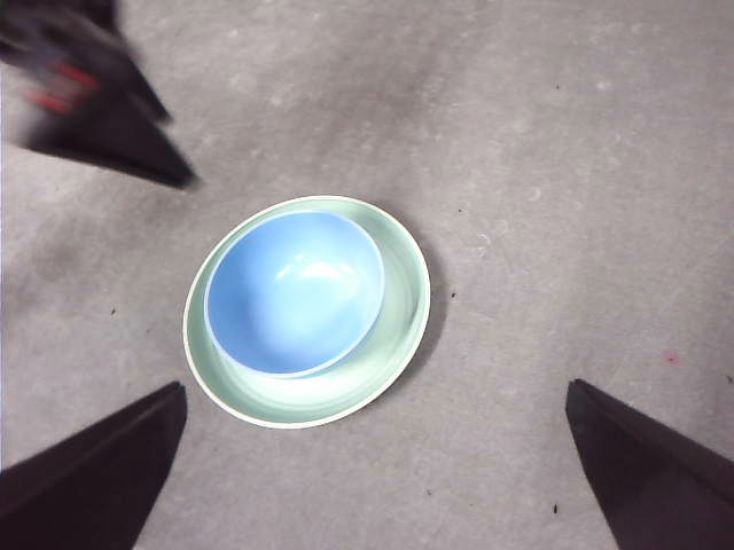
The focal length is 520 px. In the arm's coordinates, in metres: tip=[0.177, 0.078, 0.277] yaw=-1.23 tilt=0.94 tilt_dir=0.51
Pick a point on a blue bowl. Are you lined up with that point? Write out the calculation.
Blue bowl: pixel (296, 287)
Going straight down, the gripper lands at: (461, 524)
Error right in the picture ~ -0.125 m
Error up in the picture ~ 0.181 m
Picture right, in the arm's axes = (cos(yaw), sin(yaw)) = (cos(-1.23), sin(-1.23)) = (0.334, -0.942)
Picture up, in the arm's axes = (-sin(yaw), cos(yaw)) = (0.942, 0.334)
Move = error right * picture right + error up * picture up = -0.125 * (0.334, -0.942) + 0.181 * (0.942, 0.334) = (0.129, 0.178) m
New position = tip + move = (0.177, 0.078) + (0.129, 0.178) = (0.306, 0.256) m
Length of the move = sqrt(0.129**2 + 0.178**2) = 0.220 m
Lined up (within 0.02 m)? 0.220 >= 0.02, so no
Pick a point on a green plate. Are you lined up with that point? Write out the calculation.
Green plate: pixel (322, 398)
Going straight down, the gripper lands at: (461, 524)
Error right in the picture ~ -0.098 m
Error up in the picture ~ 0.087 m
Picture right, in the arm's axes = (cos(yaw), sin(yaw)) = (cos(-1.23), sin(-1.23)) = (0.334, -0.942)
Picture up, in the arm's axes = (-sin(yaw), cos(yaw)) = (0.942, 0.334)
Move = error right * picture right + error up * picture up = -0.098 * (0.334, -0.942) + 0.087 * (0.942, 0.334) = (0.049, 0.121) m
New position = tip + move = (0.177, 0.078) + (0.049, 0.121) = (0.226, 0.199) m
Length of the move = sqrt(0.049**2 + 0.121**2) = 0.131 m
Lined up (within 0.02 m)? 0.131 >= 0.02, so no
